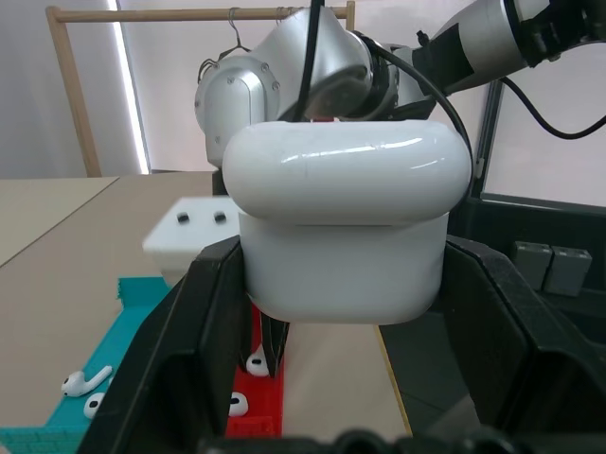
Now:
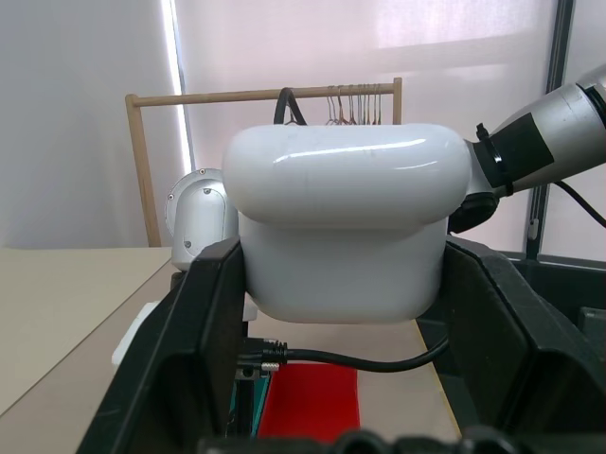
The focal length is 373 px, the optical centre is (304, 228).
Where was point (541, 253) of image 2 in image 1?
[484, 191]
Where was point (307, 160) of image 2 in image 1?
moved
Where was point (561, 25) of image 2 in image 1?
out of view
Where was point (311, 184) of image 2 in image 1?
moved
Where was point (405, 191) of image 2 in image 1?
moved
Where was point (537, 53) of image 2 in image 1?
out of view
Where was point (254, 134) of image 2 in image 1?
on the gripper
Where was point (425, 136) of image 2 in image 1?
on the gripper
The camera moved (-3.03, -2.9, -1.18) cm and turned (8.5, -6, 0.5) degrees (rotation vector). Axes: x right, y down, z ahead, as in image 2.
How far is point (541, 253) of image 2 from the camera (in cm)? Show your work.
In image 1: (484, 191)
Lens distortion: small
Corrected for the turn = (484, 191) rotated by (-8.5, 6, -0.5) degrees = (534, 244)
Shift in y = 244 − 253 = -9 px, too small to triangulate
Depth by eye ≈ 105.8 cm
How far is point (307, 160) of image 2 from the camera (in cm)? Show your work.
In image 1: it moved, so can't triangulate
Depth by eye ≈ 7.4 cm
